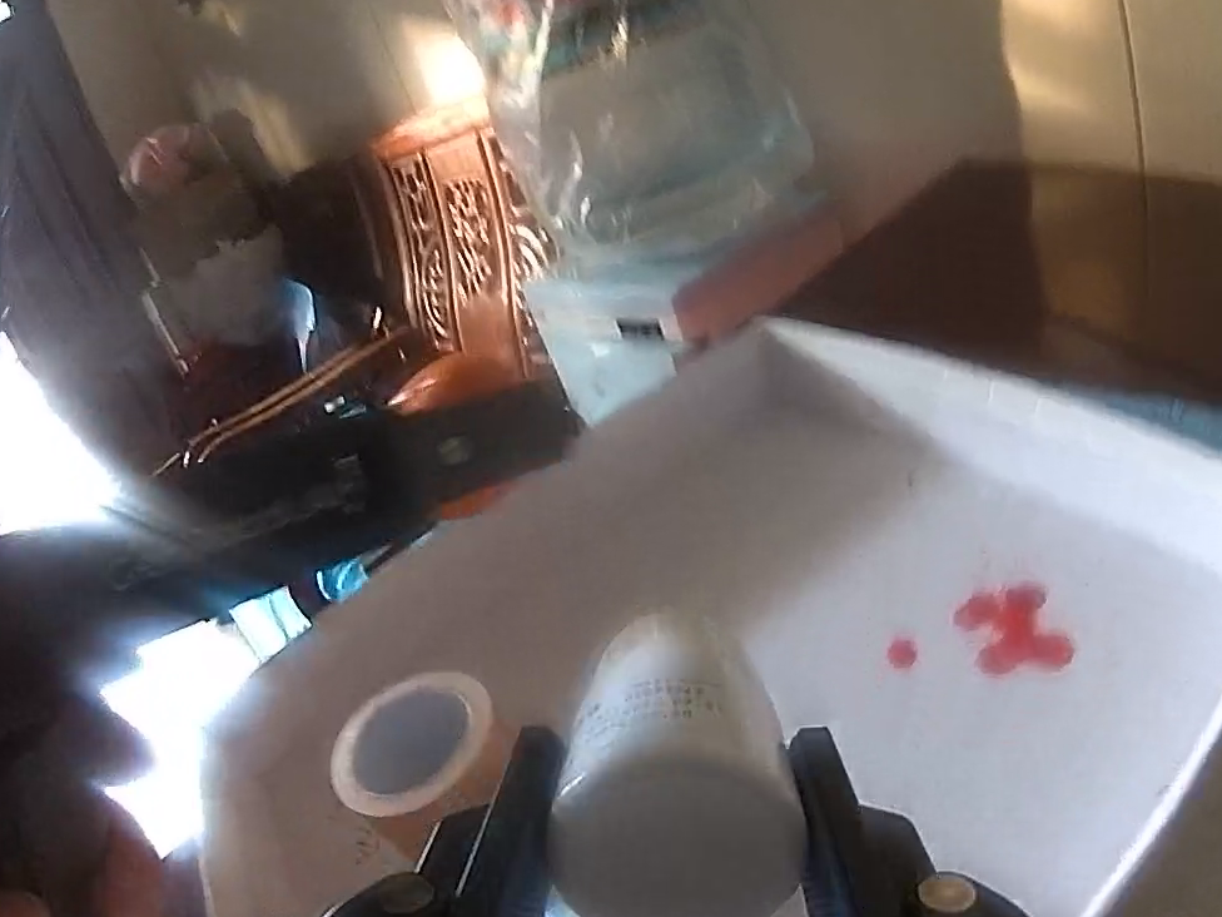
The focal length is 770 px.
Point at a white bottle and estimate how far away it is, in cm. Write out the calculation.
Location: (677, 801)
Endpoints: (560, 779), (793, 779)
Size in the image = 793 - 560 = 233 px
Real size ≈ 3.0 cm
Depth = focal length · real size / size in the image = 770 · 3.0 / 233 = 9.9 cm
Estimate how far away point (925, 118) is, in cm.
62.1
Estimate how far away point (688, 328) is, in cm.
65.1
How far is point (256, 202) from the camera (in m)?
1.81
